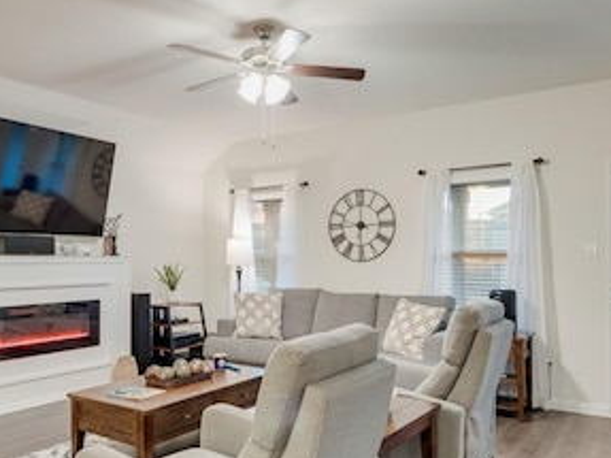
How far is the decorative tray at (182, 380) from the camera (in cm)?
328.7
